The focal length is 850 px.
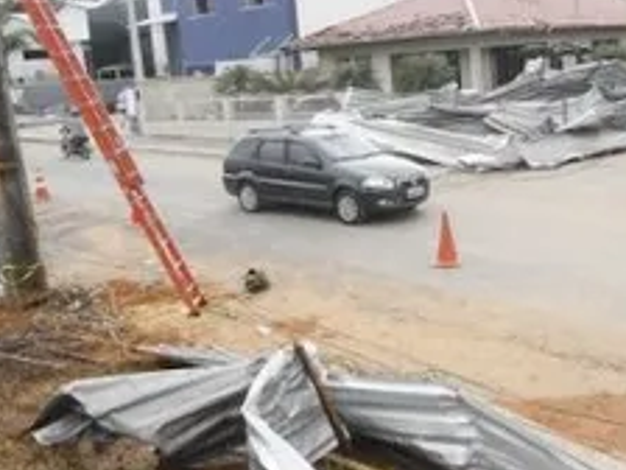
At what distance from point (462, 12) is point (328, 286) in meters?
21.7

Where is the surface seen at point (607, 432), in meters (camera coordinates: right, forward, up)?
(2.12, 5.90, -1.41)

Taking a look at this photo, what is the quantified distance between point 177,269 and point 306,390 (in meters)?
4.86

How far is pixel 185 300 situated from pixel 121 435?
405cm

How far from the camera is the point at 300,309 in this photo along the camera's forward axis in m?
9.57

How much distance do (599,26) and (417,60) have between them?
27.1 feet

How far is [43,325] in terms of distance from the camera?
9.00 meters

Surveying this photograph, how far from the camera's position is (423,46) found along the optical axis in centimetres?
2943

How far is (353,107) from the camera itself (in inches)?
969

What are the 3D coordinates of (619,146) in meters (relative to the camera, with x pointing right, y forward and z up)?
(7.84, 20.76, 2.25)

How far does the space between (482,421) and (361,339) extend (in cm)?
346

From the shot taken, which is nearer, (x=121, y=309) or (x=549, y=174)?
(x=121, y=309)

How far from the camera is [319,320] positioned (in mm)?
9088

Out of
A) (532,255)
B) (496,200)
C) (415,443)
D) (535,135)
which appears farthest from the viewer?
(535,135)

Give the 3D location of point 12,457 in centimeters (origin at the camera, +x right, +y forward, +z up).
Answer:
(-185, 585, -139)

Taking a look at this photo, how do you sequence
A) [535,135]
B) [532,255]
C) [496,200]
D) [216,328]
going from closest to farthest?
1. [216,328]
2. [532,255]
3. [496,200]
4. [535,135]

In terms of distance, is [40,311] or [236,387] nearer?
[236,387]

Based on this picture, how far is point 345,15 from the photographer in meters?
37.5

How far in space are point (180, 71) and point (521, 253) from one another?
3750cm

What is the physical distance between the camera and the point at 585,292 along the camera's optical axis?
30.0 ft

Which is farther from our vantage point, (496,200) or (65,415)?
(496,200)

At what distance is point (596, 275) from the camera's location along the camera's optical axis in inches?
384

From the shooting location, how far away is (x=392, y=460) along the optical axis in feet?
17.5
